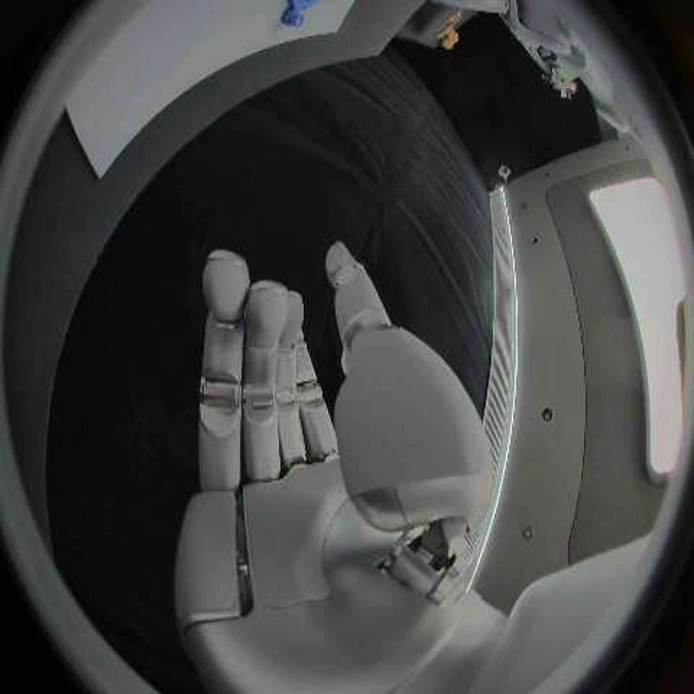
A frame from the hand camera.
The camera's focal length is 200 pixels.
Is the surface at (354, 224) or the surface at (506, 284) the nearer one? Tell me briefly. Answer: It's the surface at (354, 224).
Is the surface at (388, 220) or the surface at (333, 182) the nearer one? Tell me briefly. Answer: It's the surface at (333, 182).
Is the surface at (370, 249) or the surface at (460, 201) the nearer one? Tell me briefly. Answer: It's the surface at (370, 249).
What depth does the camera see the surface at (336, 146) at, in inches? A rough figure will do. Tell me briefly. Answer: Roughly 28 inches.
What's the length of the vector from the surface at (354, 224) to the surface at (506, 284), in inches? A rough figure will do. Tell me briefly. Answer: roughly 75 inches
